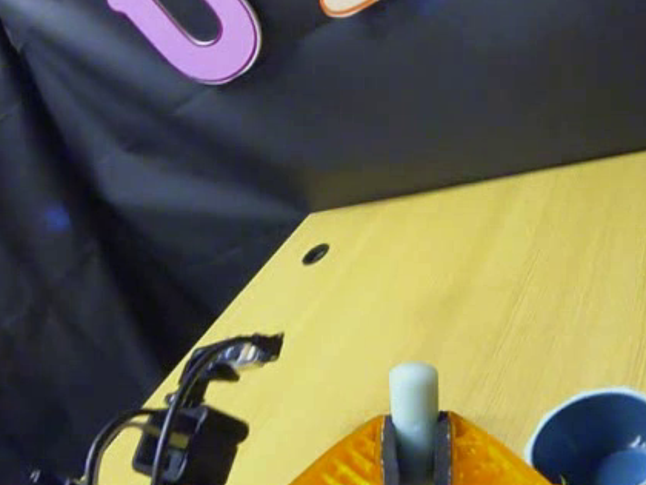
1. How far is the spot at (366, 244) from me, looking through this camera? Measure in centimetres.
70
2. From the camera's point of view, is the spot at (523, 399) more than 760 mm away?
no
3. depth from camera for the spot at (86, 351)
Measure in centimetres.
106
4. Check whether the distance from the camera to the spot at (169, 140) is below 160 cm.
yes
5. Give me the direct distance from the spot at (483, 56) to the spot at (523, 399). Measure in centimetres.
43
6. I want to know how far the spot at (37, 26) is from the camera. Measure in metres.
0.82
